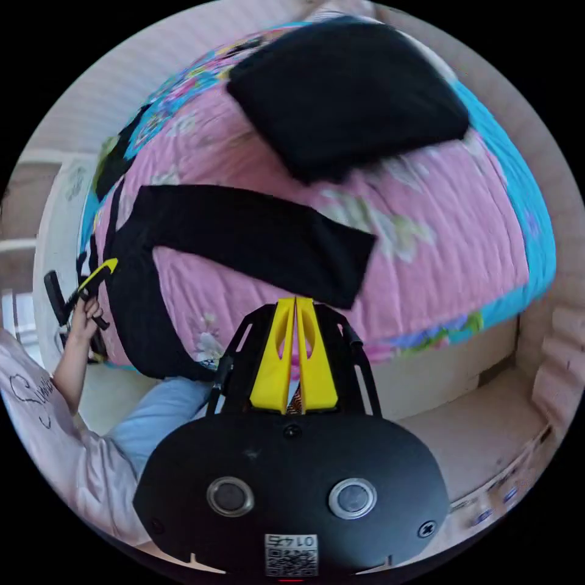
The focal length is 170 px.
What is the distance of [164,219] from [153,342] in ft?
1.119

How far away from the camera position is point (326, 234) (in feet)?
0.810

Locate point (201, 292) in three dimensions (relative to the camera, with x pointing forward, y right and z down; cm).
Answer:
(31.5, -18.6, -1.2)

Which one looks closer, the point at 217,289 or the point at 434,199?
the point at 434,199

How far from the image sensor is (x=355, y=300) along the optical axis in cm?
25.0

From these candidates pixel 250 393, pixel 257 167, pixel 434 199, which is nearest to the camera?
pixel 250 393

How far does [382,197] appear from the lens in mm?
217

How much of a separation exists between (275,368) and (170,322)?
1.356 feet

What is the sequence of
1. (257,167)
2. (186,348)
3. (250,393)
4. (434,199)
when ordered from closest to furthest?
(250,393)
(434,199)
(257,167)
(186,348)

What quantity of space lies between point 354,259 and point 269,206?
164 mm

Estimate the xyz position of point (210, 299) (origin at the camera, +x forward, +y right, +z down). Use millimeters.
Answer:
(311, -163, 1)

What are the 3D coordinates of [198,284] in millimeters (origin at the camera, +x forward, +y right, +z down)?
(315, -193, -29)

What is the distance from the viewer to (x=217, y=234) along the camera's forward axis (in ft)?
0.958

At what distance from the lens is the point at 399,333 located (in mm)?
240

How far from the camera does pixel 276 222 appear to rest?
0.861 feet

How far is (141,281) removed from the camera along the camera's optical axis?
0.363m

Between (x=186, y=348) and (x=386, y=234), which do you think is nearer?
(x=386, y=234)

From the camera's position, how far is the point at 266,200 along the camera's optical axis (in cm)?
26.2

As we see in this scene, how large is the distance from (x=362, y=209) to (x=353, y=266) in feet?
0.301

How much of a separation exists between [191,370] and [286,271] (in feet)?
1.264

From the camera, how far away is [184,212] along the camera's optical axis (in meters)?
0.310

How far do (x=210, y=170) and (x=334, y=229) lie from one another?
11.98 inches

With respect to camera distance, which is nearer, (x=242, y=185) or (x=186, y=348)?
(x=242, y=185)
